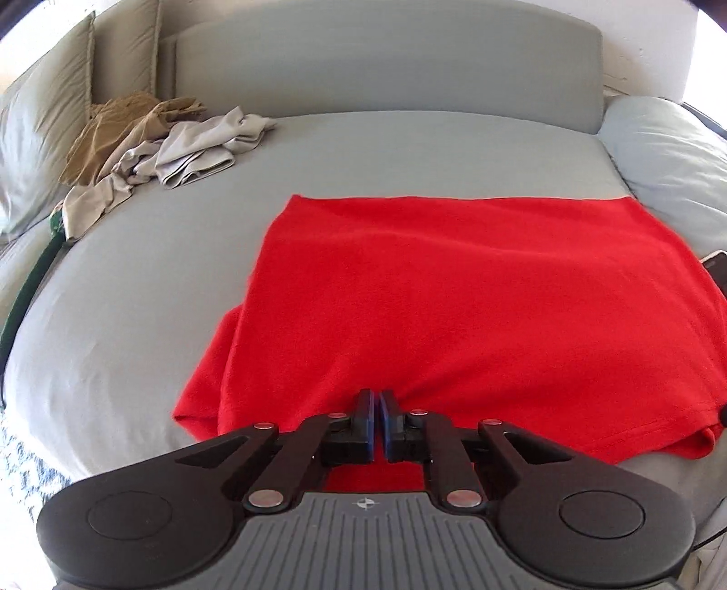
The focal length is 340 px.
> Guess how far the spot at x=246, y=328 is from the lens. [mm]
176 mm.
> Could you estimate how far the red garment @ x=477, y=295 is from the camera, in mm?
197 mm.
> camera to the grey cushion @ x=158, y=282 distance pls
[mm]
254 mm.
